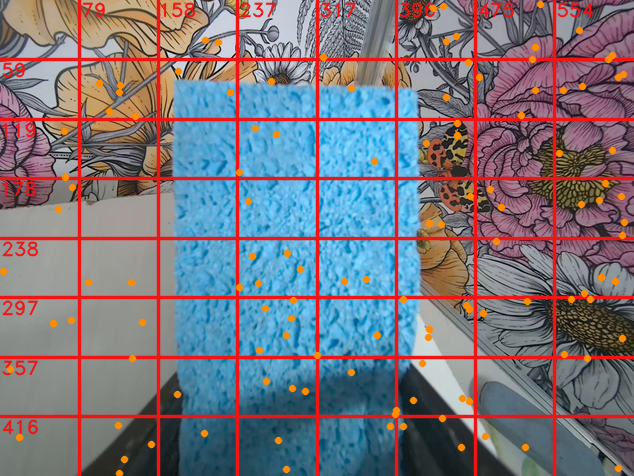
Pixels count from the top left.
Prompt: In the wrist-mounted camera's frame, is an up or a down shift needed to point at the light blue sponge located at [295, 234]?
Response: up

